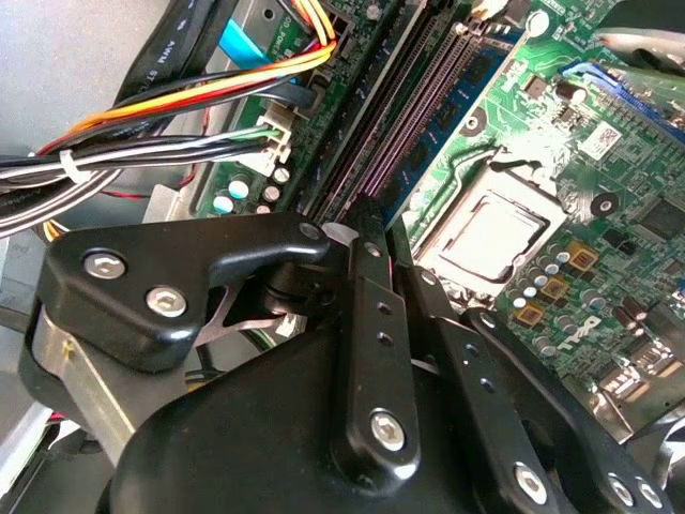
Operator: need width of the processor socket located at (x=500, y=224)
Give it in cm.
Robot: I'd estimate 5.5 centimetres.
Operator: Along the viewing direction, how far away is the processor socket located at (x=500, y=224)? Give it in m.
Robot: The depth is 0.183 metres.
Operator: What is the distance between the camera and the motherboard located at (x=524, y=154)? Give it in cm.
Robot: 17.2 centimetres from the camera.
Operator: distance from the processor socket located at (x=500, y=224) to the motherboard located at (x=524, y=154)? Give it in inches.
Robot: Around 1.2 inches.
